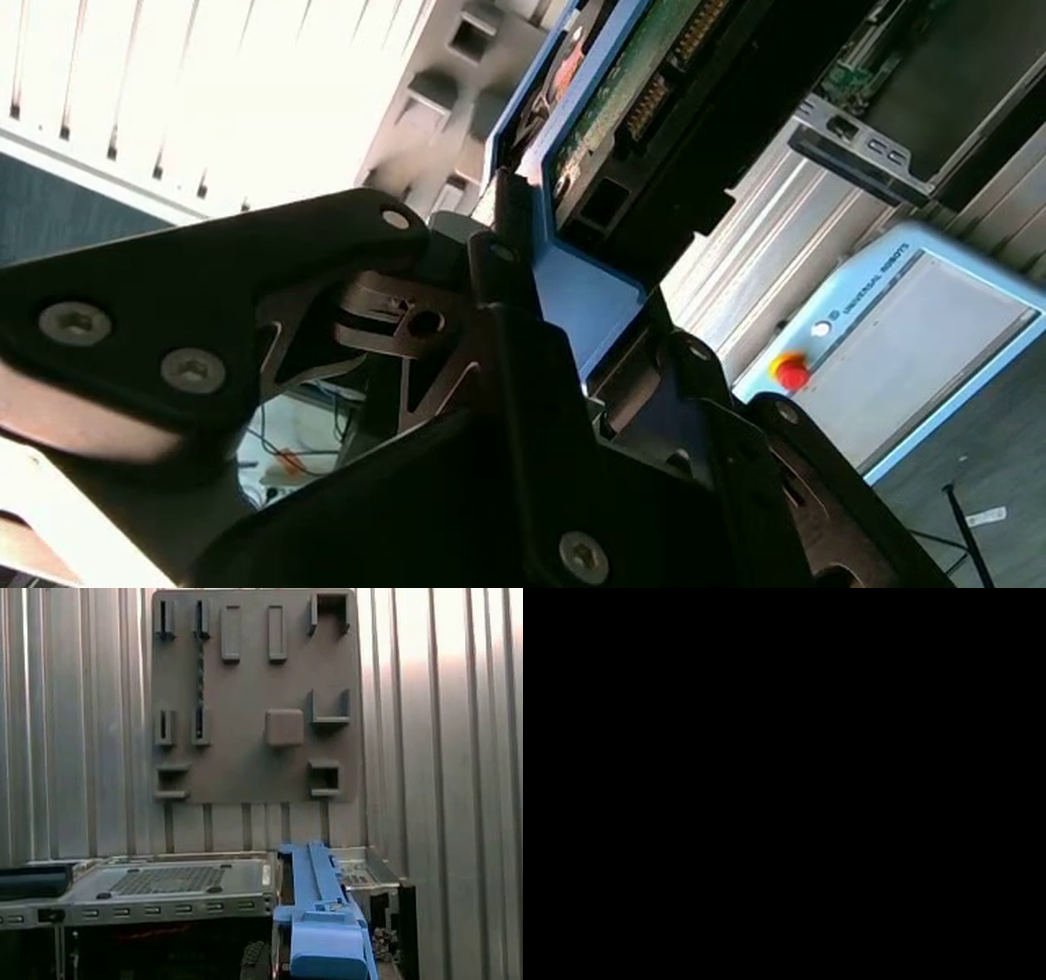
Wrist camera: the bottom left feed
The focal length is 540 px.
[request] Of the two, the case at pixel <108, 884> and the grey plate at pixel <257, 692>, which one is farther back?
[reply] grey plate
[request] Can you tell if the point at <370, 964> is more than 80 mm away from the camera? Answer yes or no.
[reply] Yes.
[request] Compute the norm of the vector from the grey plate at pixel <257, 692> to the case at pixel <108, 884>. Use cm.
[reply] 23.0
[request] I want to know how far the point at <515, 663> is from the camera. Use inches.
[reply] 21.3
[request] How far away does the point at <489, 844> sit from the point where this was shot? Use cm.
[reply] 55.4
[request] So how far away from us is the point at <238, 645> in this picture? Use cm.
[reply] 53.2
